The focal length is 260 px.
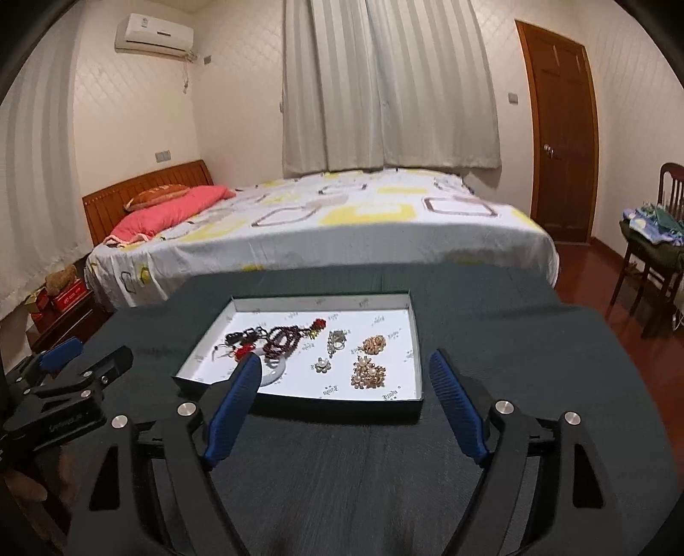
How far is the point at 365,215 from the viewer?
688mm

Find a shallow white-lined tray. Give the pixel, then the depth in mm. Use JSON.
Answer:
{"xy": [413, 337], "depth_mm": 346}

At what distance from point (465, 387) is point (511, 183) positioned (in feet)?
7.278

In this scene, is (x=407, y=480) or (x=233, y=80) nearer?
(x=407, y=480)

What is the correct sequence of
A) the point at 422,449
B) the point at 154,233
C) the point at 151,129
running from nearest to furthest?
the point at 422,449
the point at 154,233
the point at 151,129

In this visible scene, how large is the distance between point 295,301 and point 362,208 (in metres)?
0.437

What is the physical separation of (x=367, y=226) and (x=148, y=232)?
3.661 feet

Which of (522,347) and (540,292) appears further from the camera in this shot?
(540,292)

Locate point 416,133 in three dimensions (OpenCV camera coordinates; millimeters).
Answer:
(500, -1088, 1584)

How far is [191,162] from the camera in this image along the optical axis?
1.840 meters

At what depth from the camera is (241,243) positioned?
2.324ft

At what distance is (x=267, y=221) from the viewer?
82.6 centimetres

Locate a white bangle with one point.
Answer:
[273, 372]

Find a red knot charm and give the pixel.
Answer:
(243, 350)

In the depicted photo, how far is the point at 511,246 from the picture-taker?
0.555m

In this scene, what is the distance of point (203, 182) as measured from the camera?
6.538 ft

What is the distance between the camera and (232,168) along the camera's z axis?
2008 millimetres

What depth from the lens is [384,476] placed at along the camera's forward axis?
19.9 cm

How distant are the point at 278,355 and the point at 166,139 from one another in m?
2.249

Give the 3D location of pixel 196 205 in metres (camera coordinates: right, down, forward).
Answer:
(-0.904, -0.490, 1.342)
